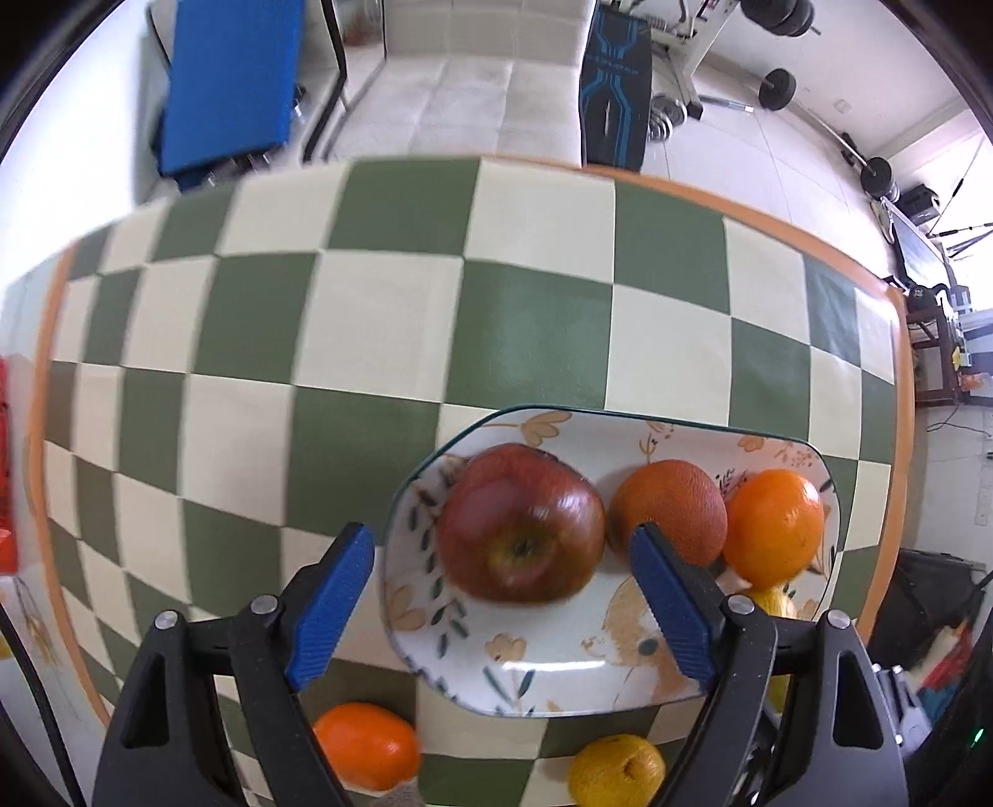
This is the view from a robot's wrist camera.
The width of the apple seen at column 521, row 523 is 58 millimeters.
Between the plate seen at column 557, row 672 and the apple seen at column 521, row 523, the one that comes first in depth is the apple.
